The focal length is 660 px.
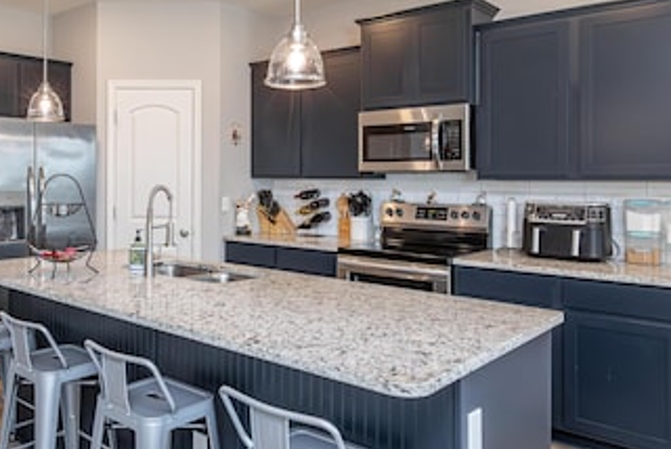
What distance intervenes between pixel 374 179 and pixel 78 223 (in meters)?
2.18

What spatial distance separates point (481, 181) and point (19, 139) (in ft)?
10.0

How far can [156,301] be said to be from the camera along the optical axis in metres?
2.39

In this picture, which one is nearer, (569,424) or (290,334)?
(290,334)

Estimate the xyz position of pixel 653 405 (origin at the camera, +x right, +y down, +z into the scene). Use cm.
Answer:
(143, 82, 353)

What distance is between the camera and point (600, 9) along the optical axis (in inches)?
147

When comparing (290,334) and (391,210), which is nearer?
(290,334)

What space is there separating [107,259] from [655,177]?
9.39 feet

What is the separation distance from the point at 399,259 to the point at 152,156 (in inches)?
78.3

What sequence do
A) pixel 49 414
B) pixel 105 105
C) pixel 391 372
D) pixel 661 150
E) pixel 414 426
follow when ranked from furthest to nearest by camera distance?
1. pixel 105 105
2. pixel 661 150
3. pixel 49 414
4. pixel 414 426
5. pixel 391 372

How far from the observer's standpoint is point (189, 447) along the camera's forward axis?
98.9 inches

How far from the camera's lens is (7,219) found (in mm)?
4149

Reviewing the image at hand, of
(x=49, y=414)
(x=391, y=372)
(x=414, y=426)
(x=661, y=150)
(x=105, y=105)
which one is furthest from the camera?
(x=105, y=105)

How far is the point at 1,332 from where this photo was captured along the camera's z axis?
2856 millimetres

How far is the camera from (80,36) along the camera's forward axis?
4.83m

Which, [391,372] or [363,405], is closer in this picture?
[391,372]

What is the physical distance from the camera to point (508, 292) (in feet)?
12.6

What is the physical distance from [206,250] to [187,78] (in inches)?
52.2

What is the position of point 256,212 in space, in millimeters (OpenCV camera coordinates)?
(-654, -97, 5374)

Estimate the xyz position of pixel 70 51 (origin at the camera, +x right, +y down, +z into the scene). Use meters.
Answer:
(-2.12, -1.39, 4.93)

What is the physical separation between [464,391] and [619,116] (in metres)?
2.39

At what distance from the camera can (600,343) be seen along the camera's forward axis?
3.62 m

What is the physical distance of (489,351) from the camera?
1.92 meters
